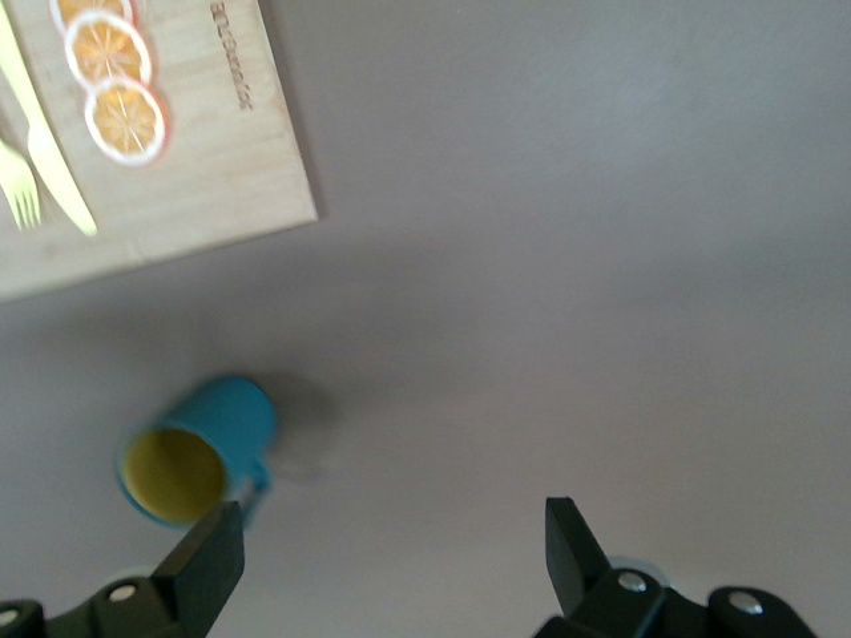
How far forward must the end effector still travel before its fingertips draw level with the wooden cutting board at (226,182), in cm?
roughly 22.6 centimetres
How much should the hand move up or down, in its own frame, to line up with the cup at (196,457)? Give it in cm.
7.5 centimetres down
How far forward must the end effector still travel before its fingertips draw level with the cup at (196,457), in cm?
roughly 23.2 centimetres
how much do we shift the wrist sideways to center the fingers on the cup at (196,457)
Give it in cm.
17.0 centimetres to the left
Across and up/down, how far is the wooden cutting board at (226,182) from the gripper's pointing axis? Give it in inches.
5.3 inches to the left and 5.3 inches up
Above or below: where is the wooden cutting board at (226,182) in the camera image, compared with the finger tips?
above
